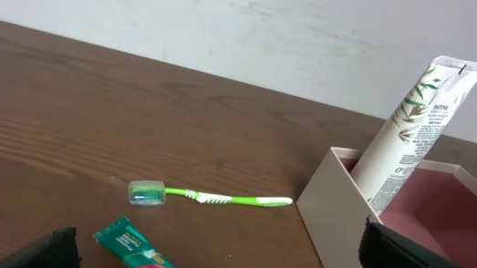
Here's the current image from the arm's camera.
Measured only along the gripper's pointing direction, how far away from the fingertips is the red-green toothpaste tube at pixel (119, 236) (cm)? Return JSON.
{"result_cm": 12.2}
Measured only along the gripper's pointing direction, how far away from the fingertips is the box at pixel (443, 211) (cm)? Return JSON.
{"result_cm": 21.9}
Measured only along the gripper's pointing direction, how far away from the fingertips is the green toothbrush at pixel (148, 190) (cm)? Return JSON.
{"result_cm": 17.9}
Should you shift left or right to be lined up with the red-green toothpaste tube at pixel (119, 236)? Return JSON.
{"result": "left"}
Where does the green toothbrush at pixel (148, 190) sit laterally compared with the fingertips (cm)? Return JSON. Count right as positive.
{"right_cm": -6.8}
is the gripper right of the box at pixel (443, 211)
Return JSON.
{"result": false}
